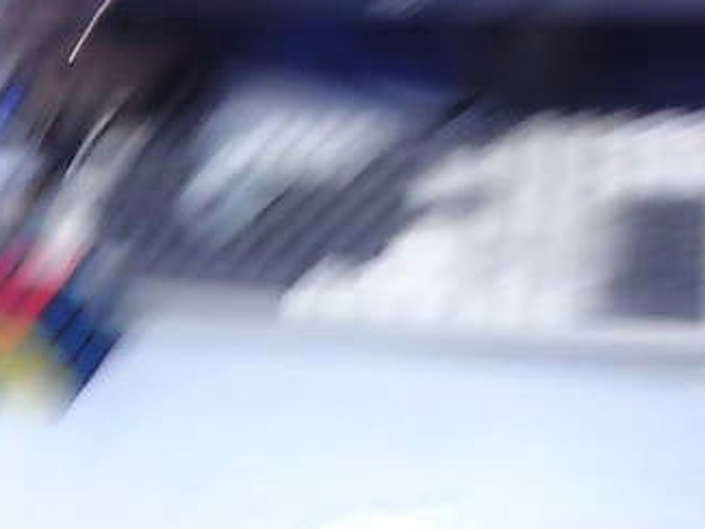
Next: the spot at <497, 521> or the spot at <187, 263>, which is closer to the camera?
The spot at <497, 521>.

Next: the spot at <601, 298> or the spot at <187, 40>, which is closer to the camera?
The spot at <601, 298>.

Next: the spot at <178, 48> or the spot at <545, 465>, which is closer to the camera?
The spot at <545, 465>.

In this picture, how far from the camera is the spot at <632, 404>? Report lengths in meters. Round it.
0.46 meters.

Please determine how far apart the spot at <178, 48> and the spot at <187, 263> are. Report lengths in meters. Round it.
0.17 meters.

